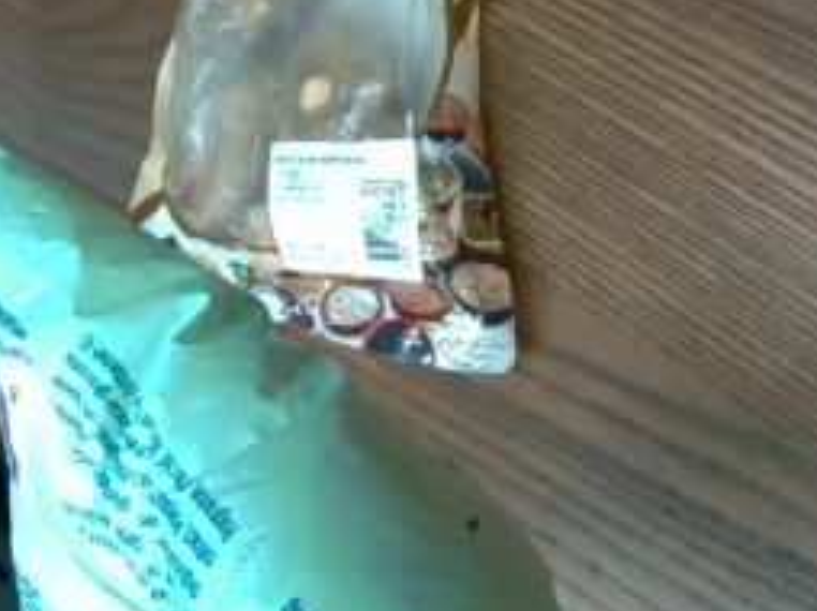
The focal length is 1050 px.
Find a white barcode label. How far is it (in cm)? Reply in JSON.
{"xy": [342, 181], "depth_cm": 29.8}
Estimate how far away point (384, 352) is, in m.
0.309
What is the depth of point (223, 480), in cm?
9.5
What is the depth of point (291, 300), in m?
0.321
